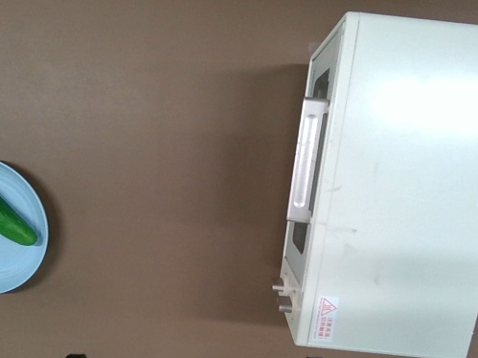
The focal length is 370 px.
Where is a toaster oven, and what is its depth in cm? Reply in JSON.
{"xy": [404, 183], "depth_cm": 38.4}
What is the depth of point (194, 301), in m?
0.633
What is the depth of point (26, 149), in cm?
57.8
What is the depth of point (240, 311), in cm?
63.8
